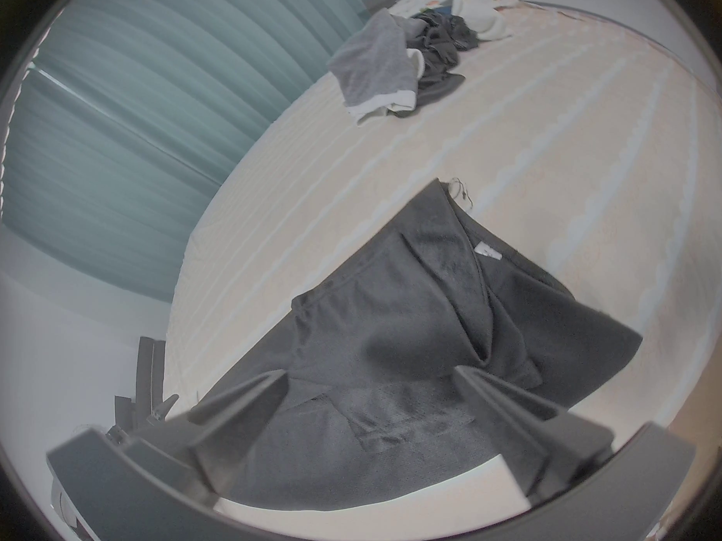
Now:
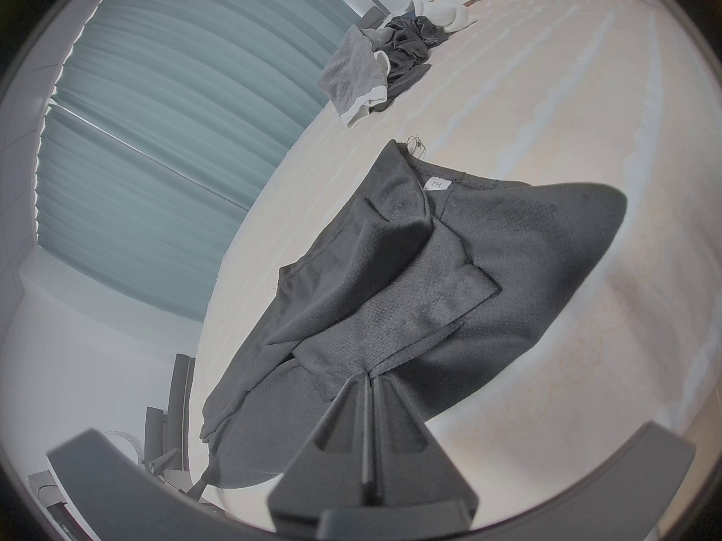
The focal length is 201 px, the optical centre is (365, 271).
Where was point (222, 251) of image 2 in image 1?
[188, 227]
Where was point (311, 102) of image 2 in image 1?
[299, 72]
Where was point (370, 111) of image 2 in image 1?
[388, 113]
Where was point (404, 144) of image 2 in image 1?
[446, 185]
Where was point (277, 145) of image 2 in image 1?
[257, 116]
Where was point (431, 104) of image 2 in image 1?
[473, 138]
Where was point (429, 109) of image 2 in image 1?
[472, 145]
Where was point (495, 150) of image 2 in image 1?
[545, 239]
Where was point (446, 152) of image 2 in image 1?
[496, 220]
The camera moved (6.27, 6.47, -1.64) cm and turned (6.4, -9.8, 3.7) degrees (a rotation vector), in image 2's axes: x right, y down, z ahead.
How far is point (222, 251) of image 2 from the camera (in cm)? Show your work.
In image 1: (188, 227)
Lens distortion: too large to triangulate
Depth ~ 156.9 cm
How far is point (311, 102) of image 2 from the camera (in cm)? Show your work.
In image 1: (299, 72)
Lens distortion: too large to triangulate
Depth ~ 106.5 cm
